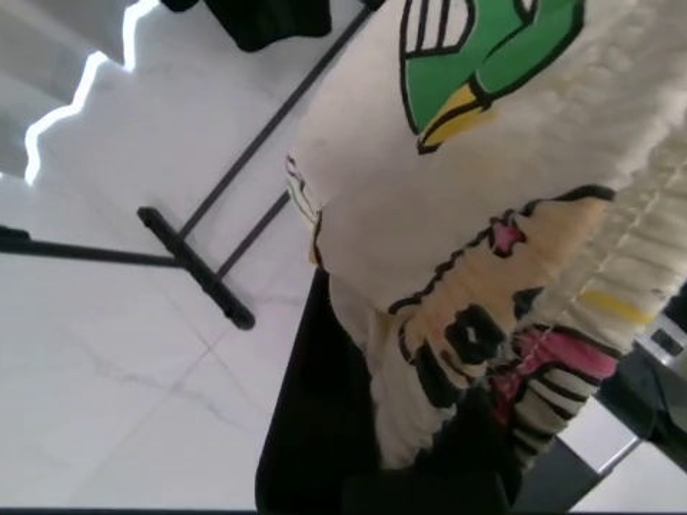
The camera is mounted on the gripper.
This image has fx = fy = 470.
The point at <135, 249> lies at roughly 1120 millimeters from the camera.
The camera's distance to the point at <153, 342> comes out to 1081 millimeters.
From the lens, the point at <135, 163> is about 1137 millimeters away.
